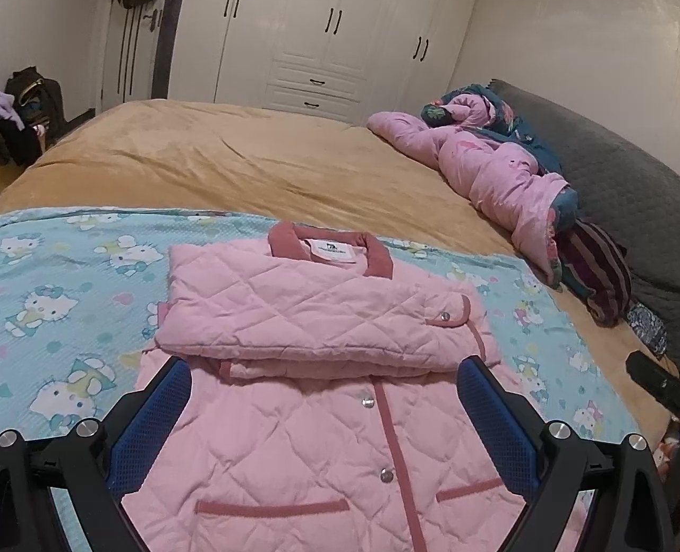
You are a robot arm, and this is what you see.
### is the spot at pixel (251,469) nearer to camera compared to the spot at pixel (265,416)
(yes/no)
yes

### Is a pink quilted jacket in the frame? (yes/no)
yes

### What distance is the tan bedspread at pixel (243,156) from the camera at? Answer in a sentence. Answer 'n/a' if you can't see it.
The tan bedspread at pixel (243,156) lies at roughly 928 mm from the camera.

